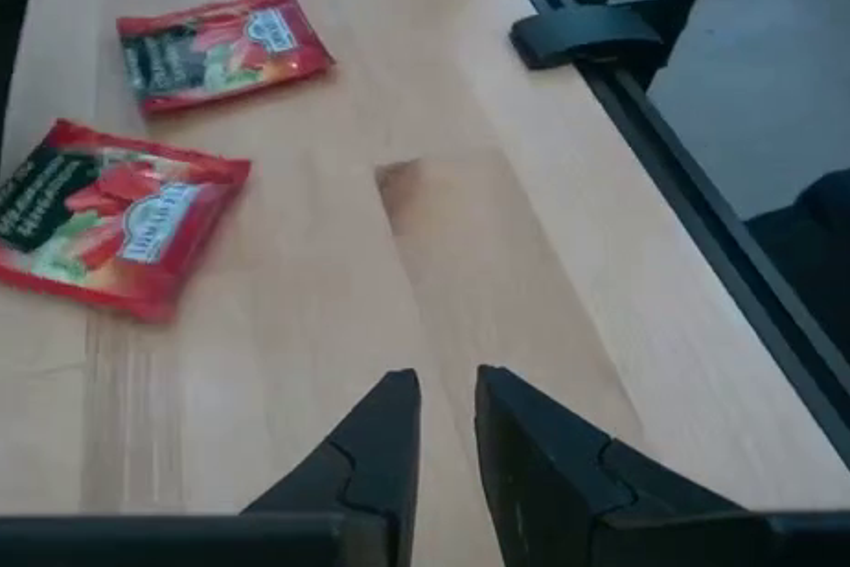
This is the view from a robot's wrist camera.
**Question:** How far forward until the jaws are level with the red strawberry tea sachet @ (92, 229)?
**Answer:** 3.2 inches.

**Question:** How should I move — left/right, up/down — so the gripper aims at the red strawberry tea sachet @ (92, 229)?
**Answer:** Left 4.0 inches, up 0.3 inches.

